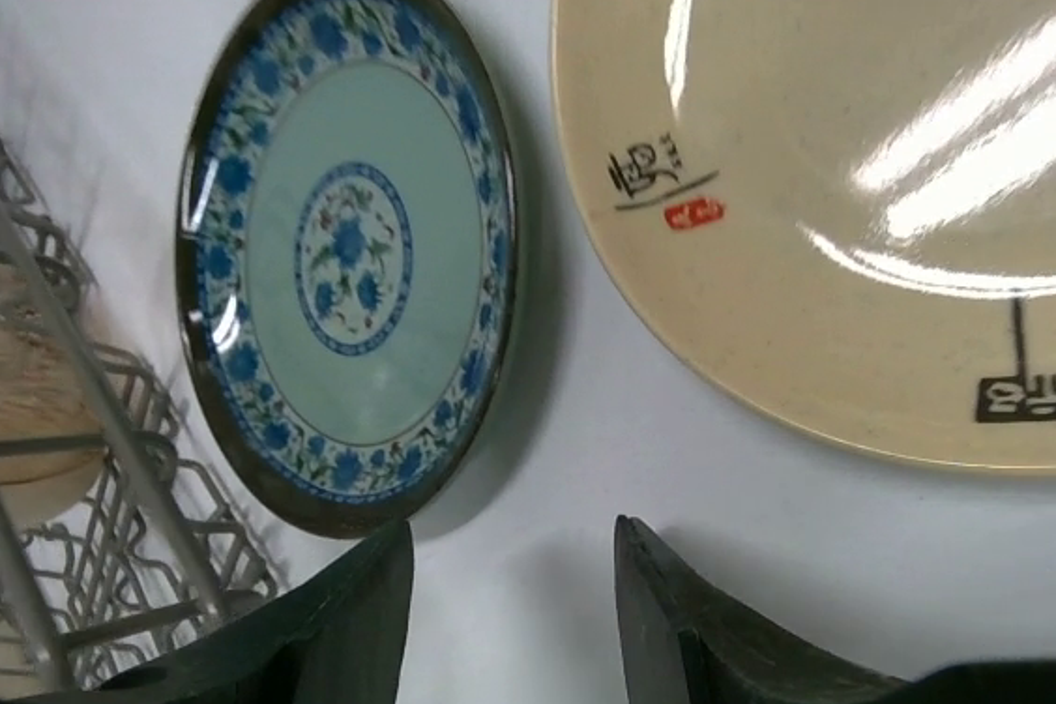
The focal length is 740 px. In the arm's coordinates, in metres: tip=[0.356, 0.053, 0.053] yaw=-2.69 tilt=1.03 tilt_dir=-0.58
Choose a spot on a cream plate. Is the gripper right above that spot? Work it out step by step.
Cream plate: at (858, 193)
Spot straight below the gripper: (560, 527)
Error right in the picture ≈ 0.064 m
Error up in the picture ≈ 0.058 m
Picture right, in the arm's axes = (cos(yaw), sin(yaw)) = (cos(-2.69), sin(-2.69)) = (-0.900, -0.436)
Picture up, in the arm's axes = (-sin(yaw), cos(yaw)) = (0.436, -0.900)
Move = error right * picture right + error up * picture up = 0.064 * (-0.900, -0.436) + 0.058 * (0.436, -0.900) = (-0.032, -0.080) m
New position = tip + move = (0.356, 0.053) + (-0.032, -0.080) = (0.324, -0.027) m
Distance to move = sqrt((-0.032)^2 + (-0.080)^2) = 0.086 m
Lined up (within 0.02 m)? 0.086 >= 0.02, so no
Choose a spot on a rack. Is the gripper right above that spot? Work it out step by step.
Rack: at (72, 600)
Spot straight below the gripper: (560, 527)
Error right in the picture ≈ -0.312 m
Error up in the picture ≈ -0.068 m
Picture right, in the arm's axes = (cos(yaw), sin(yaw)) = (cos(-2.69), sin(-2.69)) = (-0.900, -0.436)
Picture up, in the arm's axes = (-sin(yaw), cos(yaw)) = (0.436, -0.900)
Move = error right * picture right + error up * picture up = -0.312 * (-0.900, -0.436) + (-0.068) * (0.436, -0.900) = (0.251, 0.197) m
New position = tip + move = (0.356, 0.053) + (0.251, 0.197) = (0.607, 0.250) m
Distance to move = sqrt(0.251^2 + 0.197^2) = 0.319 m
Lined up (within 0.02 m)? 0.319 >= 0.02, so no
